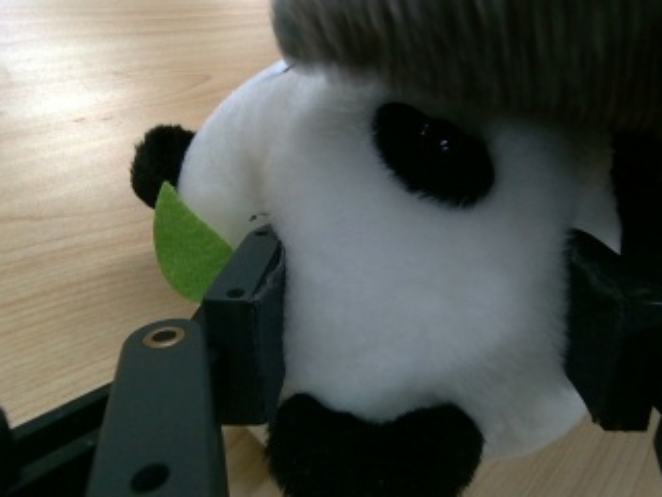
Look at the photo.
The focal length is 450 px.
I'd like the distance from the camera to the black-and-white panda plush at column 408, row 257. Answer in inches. 3.1 in.
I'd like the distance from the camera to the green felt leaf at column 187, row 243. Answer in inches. 4.4 in.
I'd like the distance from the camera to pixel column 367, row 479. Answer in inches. 2.8 in.
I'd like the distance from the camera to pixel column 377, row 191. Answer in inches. 3.1 in.
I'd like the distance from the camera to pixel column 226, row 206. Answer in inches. 4.0 in.
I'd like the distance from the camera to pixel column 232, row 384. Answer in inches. 3.0 in.
